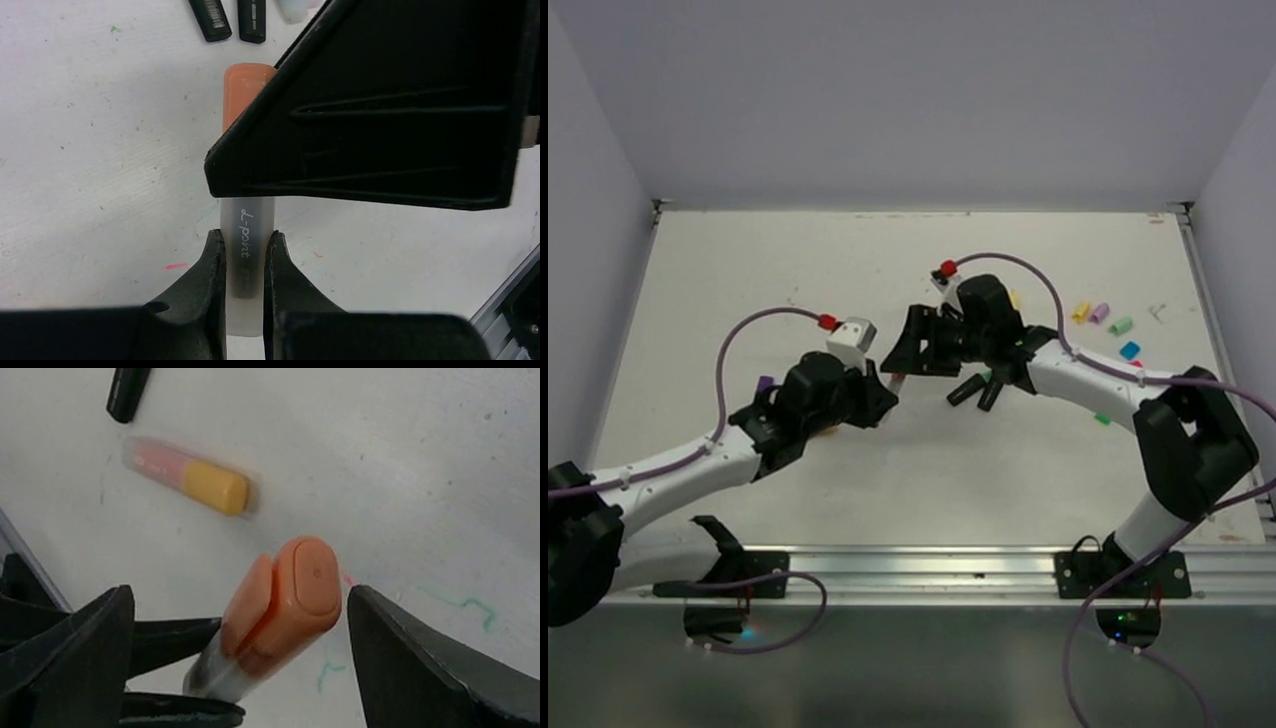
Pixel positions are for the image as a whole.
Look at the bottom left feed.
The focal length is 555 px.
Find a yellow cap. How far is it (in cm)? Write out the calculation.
Position in the image: (190, 475)
Endpoints: (208, 506), (223, 468)
Size in the image = sqrt((223 - 208)^2 + (506 - 468)^2) = 41 px
Physical size ≈ 2.3 cm
Depth = focal length * physical size / size in the image = 555 * 2.3 / 41 = 31.1 cm
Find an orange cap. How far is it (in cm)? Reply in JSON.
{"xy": [284, 607], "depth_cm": 12.1}
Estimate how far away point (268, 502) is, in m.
0.30
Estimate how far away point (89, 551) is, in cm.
45.2
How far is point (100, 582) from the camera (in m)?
0.44
